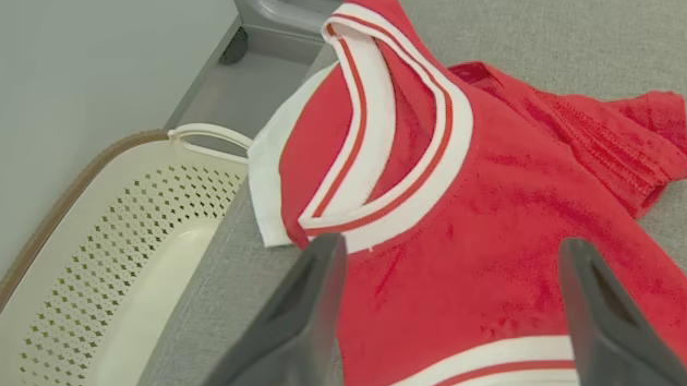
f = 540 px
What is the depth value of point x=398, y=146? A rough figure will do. 262 mm
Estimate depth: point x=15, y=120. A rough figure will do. 520 mm
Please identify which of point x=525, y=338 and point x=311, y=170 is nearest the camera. Point x=525, y=338
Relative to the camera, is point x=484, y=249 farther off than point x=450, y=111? No
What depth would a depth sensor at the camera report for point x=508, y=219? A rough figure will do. 224 mm
